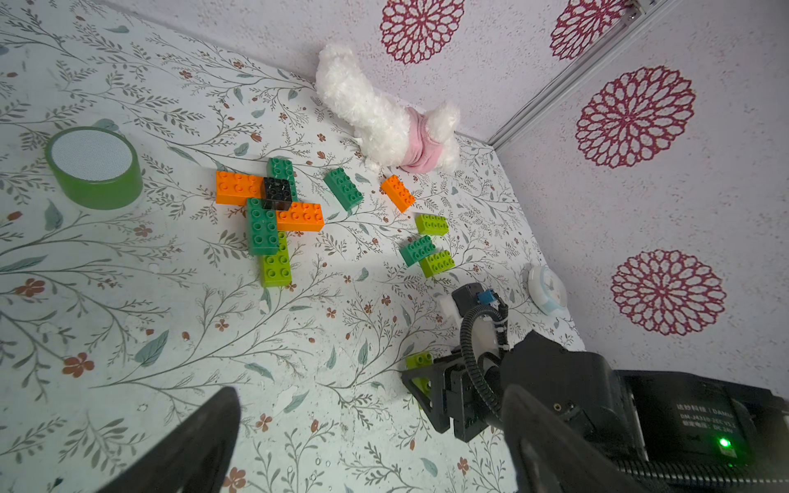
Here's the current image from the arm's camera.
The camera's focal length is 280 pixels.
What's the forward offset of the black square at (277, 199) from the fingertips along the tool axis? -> 26.3 centimetres
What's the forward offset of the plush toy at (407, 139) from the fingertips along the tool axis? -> 44.3 centimetres
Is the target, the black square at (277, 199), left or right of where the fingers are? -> left
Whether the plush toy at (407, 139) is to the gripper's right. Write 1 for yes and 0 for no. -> 1
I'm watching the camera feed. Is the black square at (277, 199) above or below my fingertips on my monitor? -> above
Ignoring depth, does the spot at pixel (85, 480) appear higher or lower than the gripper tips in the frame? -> lower
